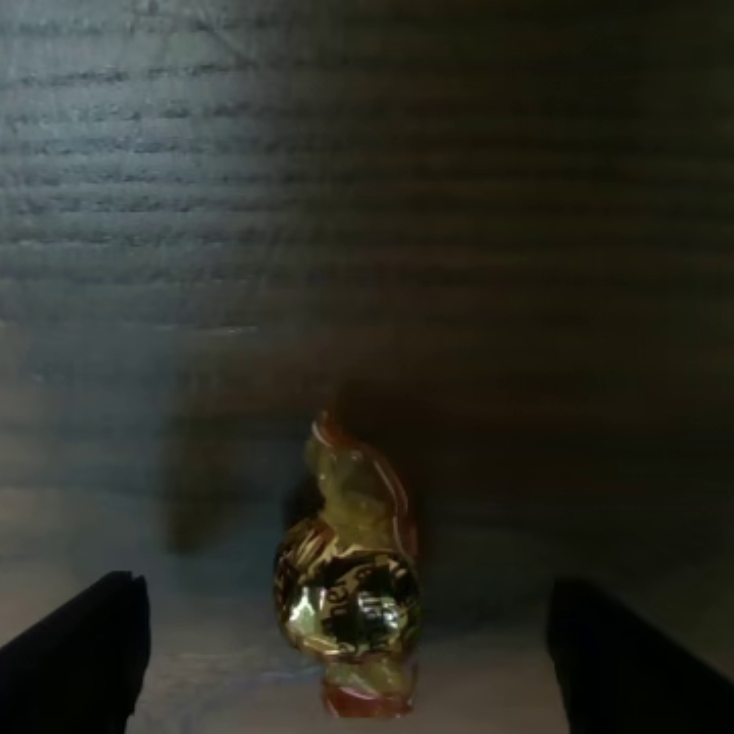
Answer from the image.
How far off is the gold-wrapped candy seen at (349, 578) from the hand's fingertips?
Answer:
Close to 9 millimeters.
